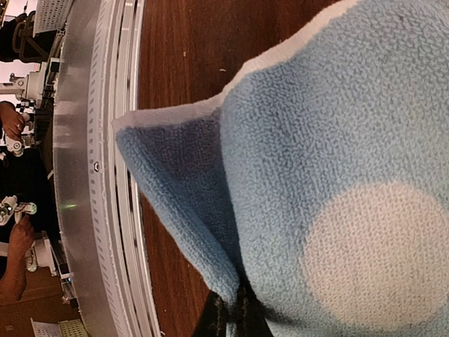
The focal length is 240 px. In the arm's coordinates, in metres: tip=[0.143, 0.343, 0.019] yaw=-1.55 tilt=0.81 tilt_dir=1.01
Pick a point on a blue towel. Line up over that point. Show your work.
Blue towel: at (299, 182)
Spot straight below the gripper: (231, 294)
Error right in the picture ≈ 0.034 m
Error up in the picture ≈ 0.050 m
Picture right, in the arm's axes = (cos(yaw), sin(yaw)) = (cos(-1.55), sin(-1.55)) = (0.021, -1.000)
Picture up, in the arm's axes = (-sin(yaw), cos(yaw)) = (1.000, 0.021)
Move = error right · picture right + error up · picture up = 0.034 · (0.021, -1.000) + 0.050 · (1.000, 0.021) = (0.051, -0.033) m
New position = tip + move = (0.143, 0.343) + (0.051, -0.033) = (0.194, 0.310) m
Distance to move = √(0.051² + (-0.033)²) = 0.061 m
Lined up to begin with (within 0.02 m)? 0.061 ≥ 0.02, so no
